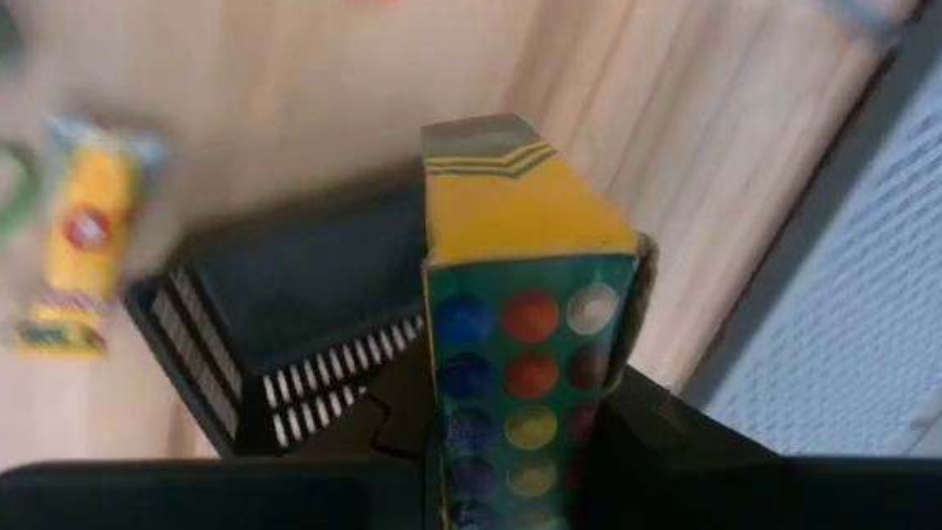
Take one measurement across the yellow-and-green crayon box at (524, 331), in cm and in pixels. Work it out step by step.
Real span: about 2.7 cm
Edges: (432, 333), (637, 329)
Span in the image = sqrt((637 - 432)^2 + (333 - 329)^2) = 205 px
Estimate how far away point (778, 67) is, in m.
0.322
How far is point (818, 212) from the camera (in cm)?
38.5
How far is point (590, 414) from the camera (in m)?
0.073
